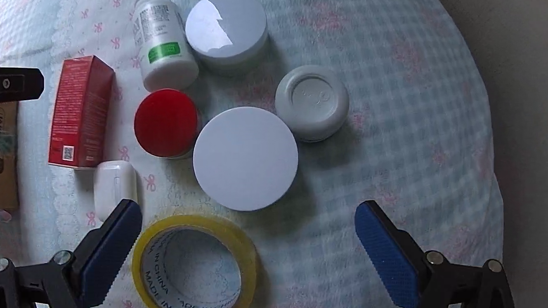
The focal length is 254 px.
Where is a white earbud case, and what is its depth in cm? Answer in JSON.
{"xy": [115, 190], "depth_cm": 19.3}
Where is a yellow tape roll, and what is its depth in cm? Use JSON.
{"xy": [197, 271], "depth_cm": 18.8}
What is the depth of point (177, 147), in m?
0.178
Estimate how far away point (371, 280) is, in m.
0.174
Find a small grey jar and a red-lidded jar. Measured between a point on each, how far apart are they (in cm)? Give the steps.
Small grey jar: pixel (311, 101), depth: about 17.1 cm
Red-lidded jar: pixel (166, 121), depth: about 18.0 cm
Difference across the image: about 10.5 cm
Depth difference = 18.0 - 17.1 = 0.9 cm
Distance = sqrt(difference across the image^2 + depth difference^2) = sqrt(10.5^2 + 0.9^2) = 10.5 cm
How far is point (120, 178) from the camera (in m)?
0.197
